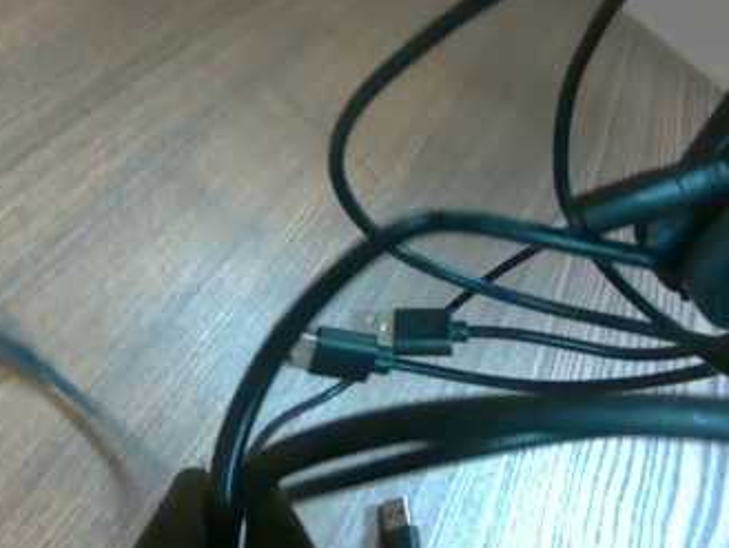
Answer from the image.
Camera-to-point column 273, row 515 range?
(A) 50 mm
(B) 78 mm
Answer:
(B)
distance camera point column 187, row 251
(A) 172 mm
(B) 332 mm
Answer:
(B)
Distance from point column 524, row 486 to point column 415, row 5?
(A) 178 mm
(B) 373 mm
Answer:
(B)
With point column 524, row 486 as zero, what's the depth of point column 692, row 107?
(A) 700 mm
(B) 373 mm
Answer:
(B)
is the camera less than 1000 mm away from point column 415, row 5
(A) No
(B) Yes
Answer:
(B)
